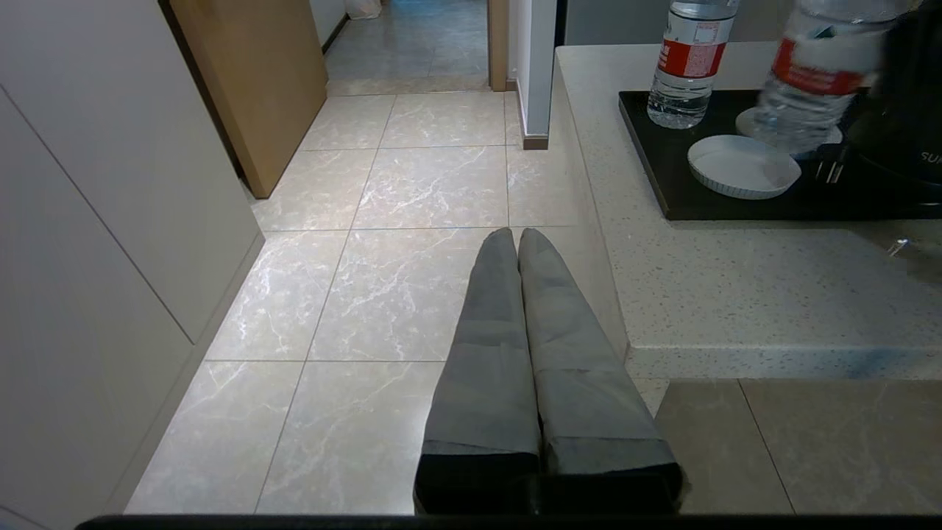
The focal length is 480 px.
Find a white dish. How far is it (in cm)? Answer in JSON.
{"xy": [743, 165], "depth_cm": 48.6}
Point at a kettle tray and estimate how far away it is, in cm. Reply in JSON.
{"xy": [737, 210], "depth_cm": 43.9}
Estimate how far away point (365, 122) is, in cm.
261.6
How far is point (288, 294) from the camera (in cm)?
161.9
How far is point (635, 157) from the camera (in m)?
0.529
